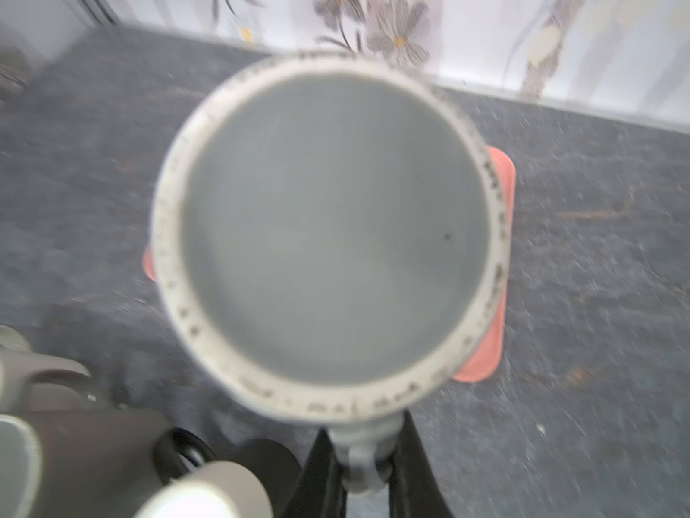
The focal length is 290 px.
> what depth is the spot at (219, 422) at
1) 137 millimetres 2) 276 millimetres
2
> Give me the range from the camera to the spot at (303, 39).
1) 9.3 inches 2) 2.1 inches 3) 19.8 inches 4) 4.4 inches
3
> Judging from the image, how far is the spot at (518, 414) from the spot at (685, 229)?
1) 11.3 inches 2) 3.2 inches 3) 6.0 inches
1
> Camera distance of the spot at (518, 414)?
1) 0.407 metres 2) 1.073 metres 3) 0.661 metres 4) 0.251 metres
4
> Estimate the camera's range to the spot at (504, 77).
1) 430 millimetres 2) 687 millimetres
1
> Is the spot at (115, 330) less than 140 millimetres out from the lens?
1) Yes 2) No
2
